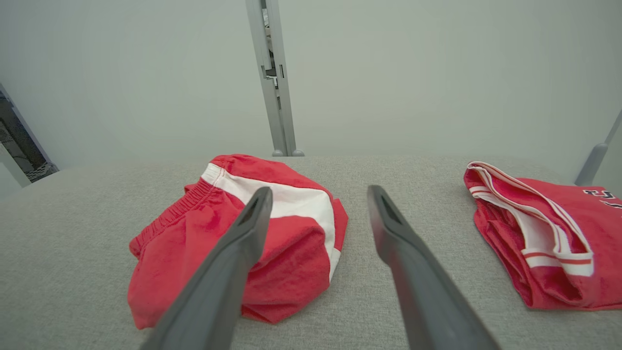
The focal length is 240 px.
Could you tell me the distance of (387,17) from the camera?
0.581m

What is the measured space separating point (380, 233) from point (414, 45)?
66.7 cm

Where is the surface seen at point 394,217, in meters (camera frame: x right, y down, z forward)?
(0.031, 0.016, 0.089)

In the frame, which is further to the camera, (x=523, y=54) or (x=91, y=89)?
(x=91, y=89)

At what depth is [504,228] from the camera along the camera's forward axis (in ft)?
0.795

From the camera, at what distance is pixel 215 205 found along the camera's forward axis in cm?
21.6

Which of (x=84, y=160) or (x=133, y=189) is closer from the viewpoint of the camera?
(x=133, y=189)

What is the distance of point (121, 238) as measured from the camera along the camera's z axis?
0.294m

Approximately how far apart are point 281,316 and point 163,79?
802 mm

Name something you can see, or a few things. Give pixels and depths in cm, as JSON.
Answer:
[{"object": "garment", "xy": [199, 241], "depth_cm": 18.4}, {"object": "jersey", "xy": [544, 233], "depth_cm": 21.1}]

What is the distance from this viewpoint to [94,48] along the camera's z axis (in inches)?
27.84

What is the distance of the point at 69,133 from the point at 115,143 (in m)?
0.197

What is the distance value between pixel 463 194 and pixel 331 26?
1.695ft

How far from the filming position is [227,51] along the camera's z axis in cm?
66.9

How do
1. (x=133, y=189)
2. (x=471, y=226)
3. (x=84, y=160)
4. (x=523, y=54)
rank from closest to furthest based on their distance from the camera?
1. (x=471, y=226)
2. (x=133, y=189)
3. (x=523, y=54)
4. (x=84, y=160)

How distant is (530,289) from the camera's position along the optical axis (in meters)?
0.188

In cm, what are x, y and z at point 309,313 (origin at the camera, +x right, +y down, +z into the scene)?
(-0.1, 11.8, 20.0)

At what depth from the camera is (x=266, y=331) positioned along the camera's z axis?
191mm
